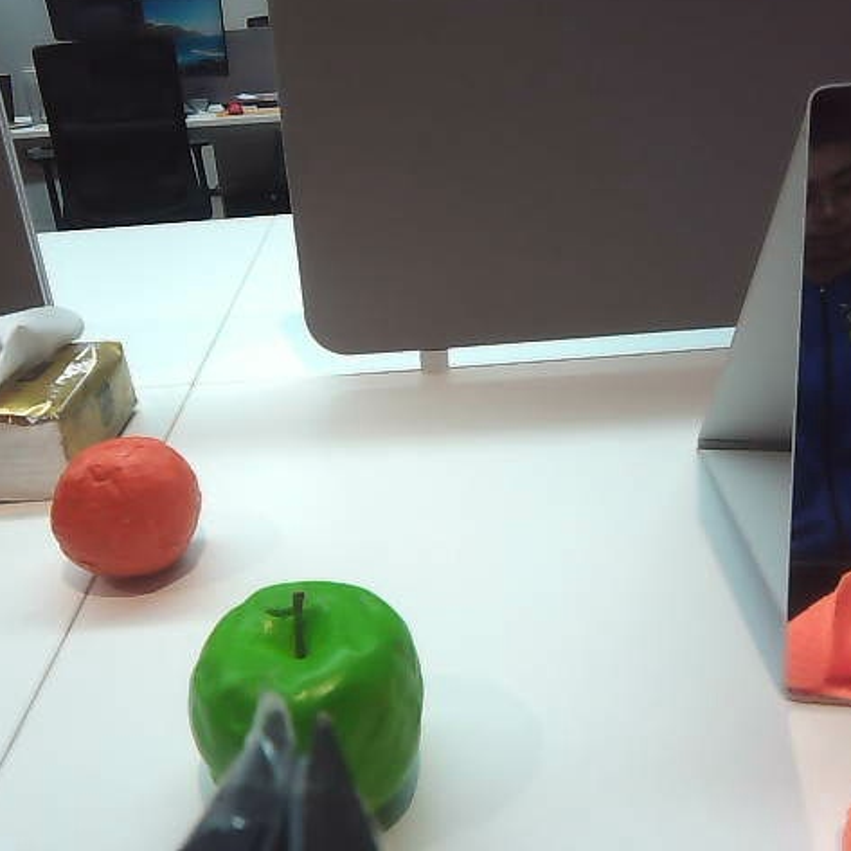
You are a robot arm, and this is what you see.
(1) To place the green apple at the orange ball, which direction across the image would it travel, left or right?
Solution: left
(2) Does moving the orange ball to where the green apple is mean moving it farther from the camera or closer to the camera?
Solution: closer
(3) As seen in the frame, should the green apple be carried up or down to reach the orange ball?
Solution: up
